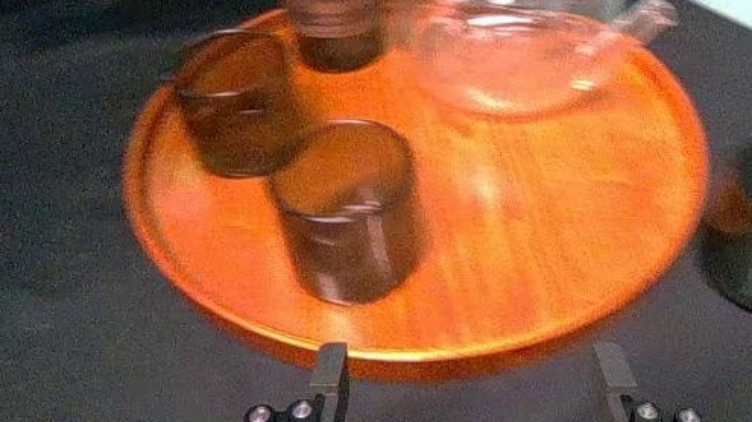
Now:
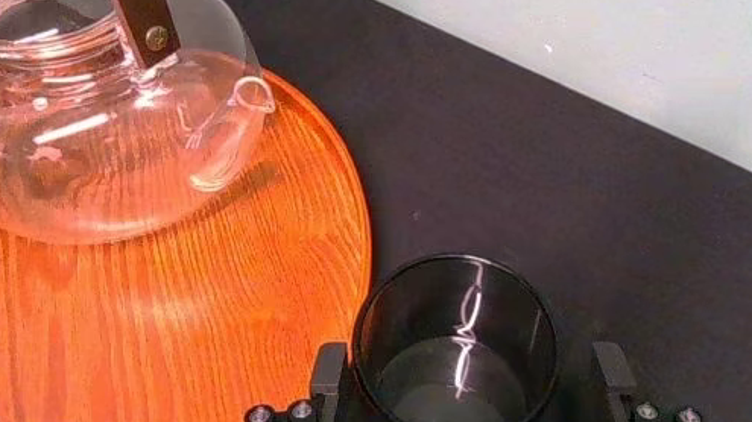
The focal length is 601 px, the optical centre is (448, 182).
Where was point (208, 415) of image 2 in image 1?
[577, 229]
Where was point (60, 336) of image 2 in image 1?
[467, 167]
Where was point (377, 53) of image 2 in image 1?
[680, 28]
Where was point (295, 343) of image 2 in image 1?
[636, 200]
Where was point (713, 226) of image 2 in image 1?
out of view
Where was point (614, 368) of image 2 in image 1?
on the gripper
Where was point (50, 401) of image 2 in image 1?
[468, 201]
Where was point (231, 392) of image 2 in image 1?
[592, 219]
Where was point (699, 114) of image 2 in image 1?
out of view
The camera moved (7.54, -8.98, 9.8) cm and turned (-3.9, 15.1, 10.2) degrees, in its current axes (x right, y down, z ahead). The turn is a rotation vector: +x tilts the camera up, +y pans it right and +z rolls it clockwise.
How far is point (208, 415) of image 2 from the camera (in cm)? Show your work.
In image 1: (577, 229)
Lens distortion: small
Without the rotation = (577, 229) rotated by (3.9, -15.1, -10.2) degrees = (420, 178)
Disparity in y = 178 - 415 = -237 px
Pixels from centre = 178 - 182 = -4 px
Depth = (focal length × move down - pixels from centre × move ahead) / disparity = (601 × (-8.98) - (-4) × 9.8) / (-237) = (-5396.98 - (-39.2)) / (-237) = -5357.78 / (-237) = 22.6 cm
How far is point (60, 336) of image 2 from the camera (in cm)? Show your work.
In image 1: (467, 167)
Lens distortion: small
Without the rotation = (467, 167) rotated by (3.9, -15.1, -10.2) degrees = (300, 136)
Disparity in x = 300 - 60 = 240 px
Pixels from centre = 300 - 448 = -148 px
Depth = (focal length × move right - pixels from centre × move ahead) / disparity = (601 × 7.54 - (-148) × 9.8) / 240 = (4531.54 - (-1450.4)) / 240 = 5981.94 / 240 = 24.9 cm
